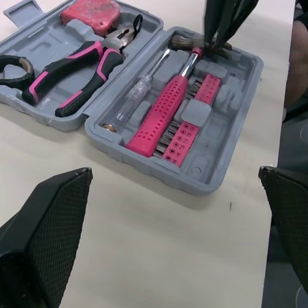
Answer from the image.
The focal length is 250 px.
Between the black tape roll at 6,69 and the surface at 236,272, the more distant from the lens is the black tape roll at 6,69.
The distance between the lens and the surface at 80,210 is 0.09 metres.
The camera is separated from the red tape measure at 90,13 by 0.30 metres.
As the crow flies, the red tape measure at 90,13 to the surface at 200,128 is 0.20 metres.
